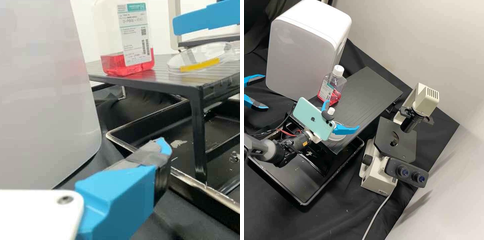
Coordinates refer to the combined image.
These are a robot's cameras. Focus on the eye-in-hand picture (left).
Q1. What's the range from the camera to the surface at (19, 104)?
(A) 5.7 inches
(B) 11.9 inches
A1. B

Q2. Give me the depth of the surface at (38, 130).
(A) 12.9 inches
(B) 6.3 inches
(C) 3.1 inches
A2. A

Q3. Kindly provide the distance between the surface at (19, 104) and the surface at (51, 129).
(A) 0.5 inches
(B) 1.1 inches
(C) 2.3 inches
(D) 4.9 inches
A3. C

